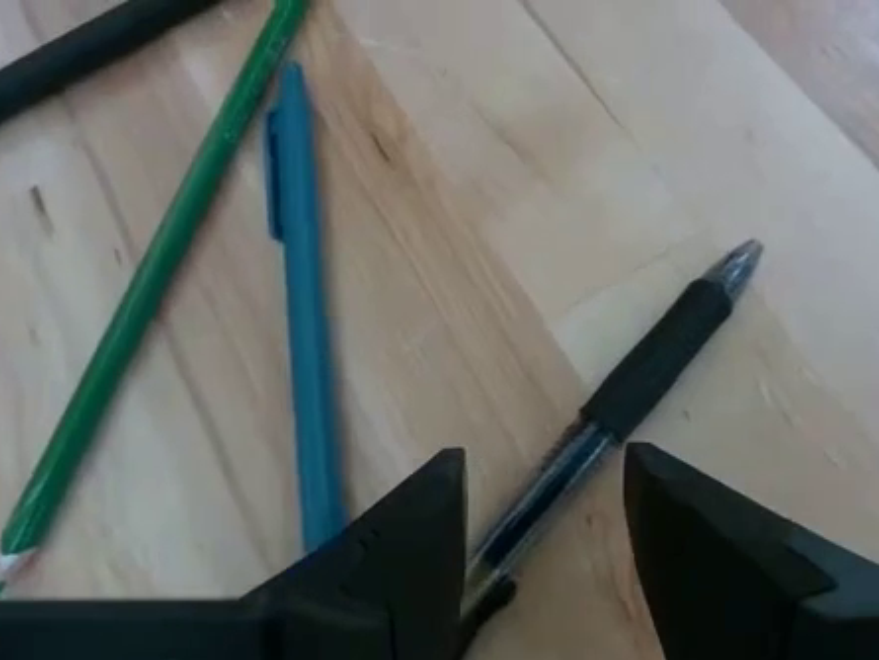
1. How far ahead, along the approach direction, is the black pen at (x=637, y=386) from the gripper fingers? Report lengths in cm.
3.0 cm
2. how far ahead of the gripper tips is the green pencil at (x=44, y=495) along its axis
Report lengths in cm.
2.7 cm
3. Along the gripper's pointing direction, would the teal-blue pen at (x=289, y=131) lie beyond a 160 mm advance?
no
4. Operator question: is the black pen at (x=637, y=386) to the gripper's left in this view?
no
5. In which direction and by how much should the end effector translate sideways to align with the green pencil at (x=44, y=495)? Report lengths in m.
left by 0.109 m
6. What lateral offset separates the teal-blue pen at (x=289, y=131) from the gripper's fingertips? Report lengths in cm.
left by 6.1 cm
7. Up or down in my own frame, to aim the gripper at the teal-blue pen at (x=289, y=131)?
up
